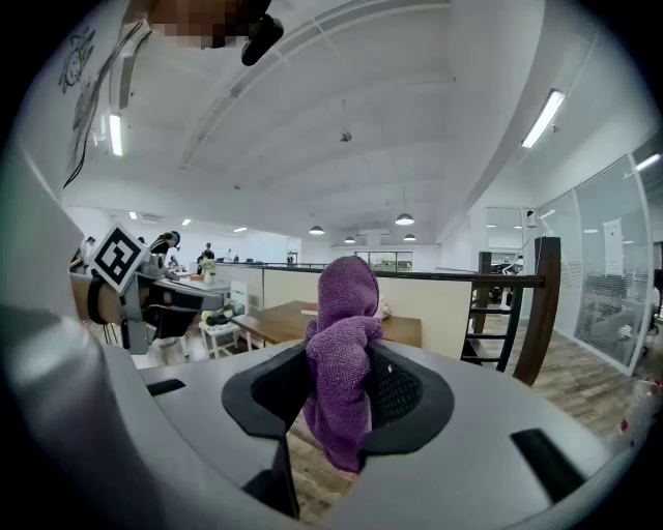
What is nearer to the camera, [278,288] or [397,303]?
[397,303]

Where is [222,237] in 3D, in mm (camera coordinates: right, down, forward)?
(-4229, -899, 4857)

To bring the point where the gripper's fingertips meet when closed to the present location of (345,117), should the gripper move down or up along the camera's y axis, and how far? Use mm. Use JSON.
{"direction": "up", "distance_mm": 2614}

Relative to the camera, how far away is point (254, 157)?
3131mm

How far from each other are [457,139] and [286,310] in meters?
3.479

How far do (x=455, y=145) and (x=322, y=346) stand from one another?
3560 millimetres

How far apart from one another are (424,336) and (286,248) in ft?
21.132

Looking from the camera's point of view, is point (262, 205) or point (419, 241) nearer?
point (262, 205)

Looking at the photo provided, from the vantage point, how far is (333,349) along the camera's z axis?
7.8cm

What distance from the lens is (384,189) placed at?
4.363 metres

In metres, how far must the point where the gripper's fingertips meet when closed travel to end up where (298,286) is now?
1.259

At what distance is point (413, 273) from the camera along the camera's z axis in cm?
91.2

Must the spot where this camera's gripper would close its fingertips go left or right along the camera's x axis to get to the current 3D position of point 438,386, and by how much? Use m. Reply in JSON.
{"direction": "right", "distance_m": 0.047}

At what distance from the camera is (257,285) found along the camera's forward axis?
1.600 meters

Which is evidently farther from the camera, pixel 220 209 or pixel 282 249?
pixel 282 249

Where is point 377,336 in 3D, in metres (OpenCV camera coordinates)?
(0.026, 0.050, 0.097)

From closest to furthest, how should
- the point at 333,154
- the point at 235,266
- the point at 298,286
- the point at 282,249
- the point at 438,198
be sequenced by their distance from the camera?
the point at 298,286, the point at 235,266, the point at 333,154, the point at 438,198, the point at 282,249

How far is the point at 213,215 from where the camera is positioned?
4104mm

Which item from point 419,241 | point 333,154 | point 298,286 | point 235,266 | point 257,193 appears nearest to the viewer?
point 298,286

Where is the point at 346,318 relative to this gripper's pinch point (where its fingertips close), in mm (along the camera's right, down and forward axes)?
(12, -16, -7)

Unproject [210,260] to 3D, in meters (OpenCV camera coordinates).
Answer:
(-1.674, -0.026, 1.706)

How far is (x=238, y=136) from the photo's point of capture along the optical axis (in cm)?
241.4

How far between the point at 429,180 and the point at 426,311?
4.147 metres

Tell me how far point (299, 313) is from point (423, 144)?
3.776 meters

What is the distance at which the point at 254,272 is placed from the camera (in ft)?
5.366

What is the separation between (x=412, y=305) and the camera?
89.2 cm

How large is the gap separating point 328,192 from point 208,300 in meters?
5.131
